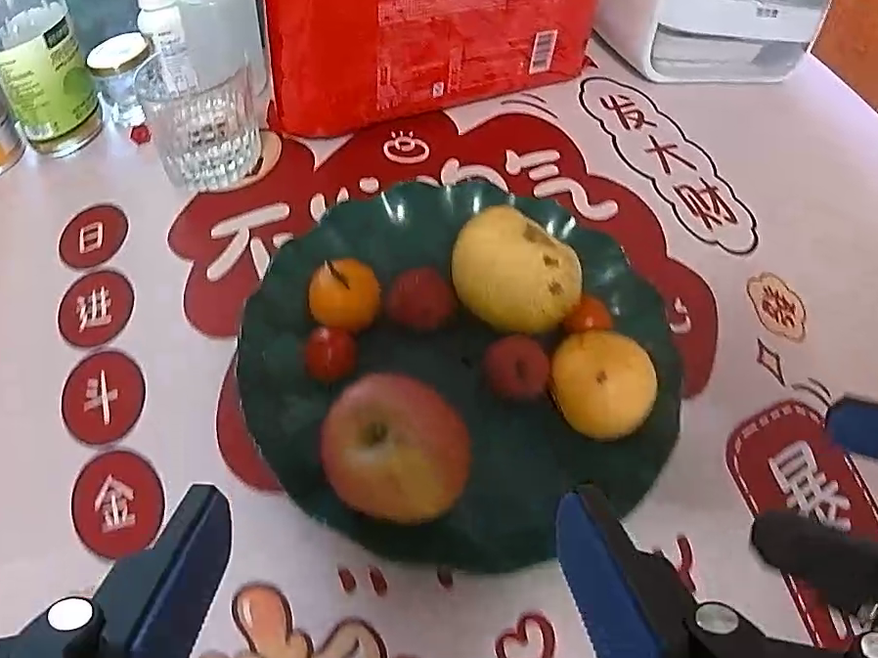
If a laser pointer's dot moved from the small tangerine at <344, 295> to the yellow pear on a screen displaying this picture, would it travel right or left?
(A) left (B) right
B
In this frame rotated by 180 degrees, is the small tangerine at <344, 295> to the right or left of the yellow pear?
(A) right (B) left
A
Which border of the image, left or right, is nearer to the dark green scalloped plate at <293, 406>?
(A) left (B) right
A
